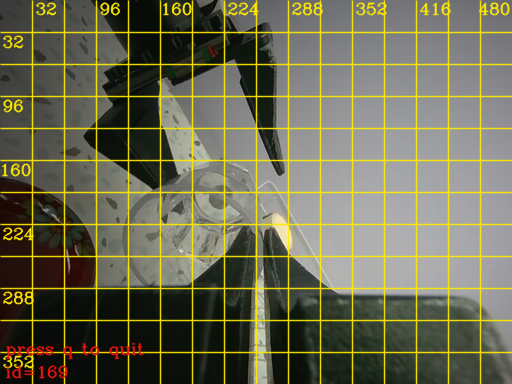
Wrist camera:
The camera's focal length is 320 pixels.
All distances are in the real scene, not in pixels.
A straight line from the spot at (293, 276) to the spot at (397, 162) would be 534 mm long.
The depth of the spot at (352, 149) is 581 mm.
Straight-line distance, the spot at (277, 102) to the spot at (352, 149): 166 mm.
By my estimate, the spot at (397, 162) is 561 mm from the camera.
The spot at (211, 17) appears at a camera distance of 177 mm.
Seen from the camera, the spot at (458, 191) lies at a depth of 541 mm.
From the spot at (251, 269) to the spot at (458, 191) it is 562 mm.
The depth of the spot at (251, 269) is 96 mm.
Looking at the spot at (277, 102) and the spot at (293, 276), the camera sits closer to the spot at (293, 276).
